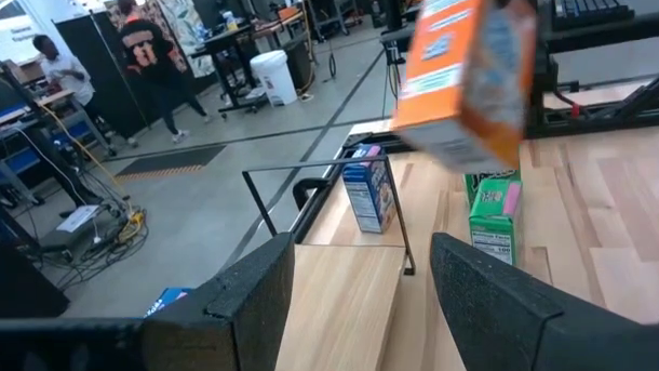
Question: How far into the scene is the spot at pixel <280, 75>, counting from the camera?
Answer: 166.5 inches or so.

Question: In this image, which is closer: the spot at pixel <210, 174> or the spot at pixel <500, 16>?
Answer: I'd say the spot at pixel <500, 16>.

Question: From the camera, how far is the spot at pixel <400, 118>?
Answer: Depth: 7.9 inches.

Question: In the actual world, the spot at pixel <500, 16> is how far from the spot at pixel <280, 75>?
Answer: Just about 167.6 inches.

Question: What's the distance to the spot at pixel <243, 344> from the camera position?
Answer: 2.5 inches.

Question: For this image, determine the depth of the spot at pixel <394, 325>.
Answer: About 16.1 inches.

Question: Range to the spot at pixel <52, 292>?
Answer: Depth: 82.9 inches.

